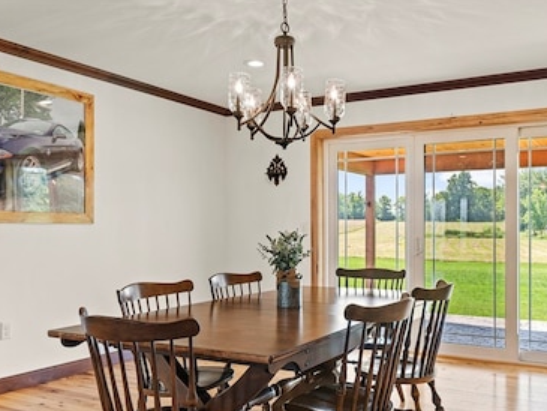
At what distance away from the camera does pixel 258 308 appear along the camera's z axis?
9.42ft

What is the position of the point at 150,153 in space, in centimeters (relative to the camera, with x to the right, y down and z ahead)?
(-110, -46, 514)

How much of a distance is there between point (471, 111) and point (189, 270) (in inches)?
118

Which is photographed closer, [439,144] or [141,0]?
[141,0]

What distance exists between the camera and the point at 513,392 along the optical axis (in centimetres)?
370

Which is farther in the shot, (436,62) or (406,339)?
(436,62)

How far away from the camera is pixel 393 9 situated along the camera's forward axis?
321 cm

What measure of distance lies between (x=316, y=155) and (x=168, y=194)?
57.5 inches

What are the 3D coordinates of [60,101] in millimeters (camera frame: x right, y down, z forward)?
(-1600, -783, 4368)

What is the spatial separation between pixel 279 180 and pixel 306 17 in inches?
94.8

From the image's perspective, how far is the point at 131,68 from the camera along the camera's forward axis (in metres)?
4.58

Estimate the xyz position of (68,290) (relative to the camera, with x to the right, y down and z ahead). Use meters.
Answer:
(-1.57, 0.66, 4.37)

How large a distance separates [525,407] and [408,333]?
5.26ft

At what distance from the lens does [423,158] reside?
4.88 meters

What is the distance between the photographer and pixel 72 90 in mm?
4462

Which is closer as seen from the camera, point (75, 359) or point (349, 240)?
point (75, 359)

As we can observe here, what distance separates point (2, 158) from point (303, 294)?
2276 millimetres

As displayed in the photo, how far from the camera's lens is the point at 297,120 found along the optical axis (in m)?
2.87

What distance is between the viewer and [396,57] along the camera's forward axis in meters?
4.08

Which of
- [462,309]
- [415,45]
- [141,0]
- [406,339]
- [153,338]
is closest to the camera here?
[153,338]

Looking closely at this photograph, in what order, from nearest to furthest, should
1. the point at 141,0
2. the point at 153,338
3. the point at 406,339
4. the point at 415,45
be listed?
the point at 153,338, the point at 406,339, the point at 141,0, the point at 415,45

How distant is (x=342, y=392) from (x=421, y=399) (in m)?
1.82

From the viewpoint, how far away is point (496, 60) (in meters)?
4.12
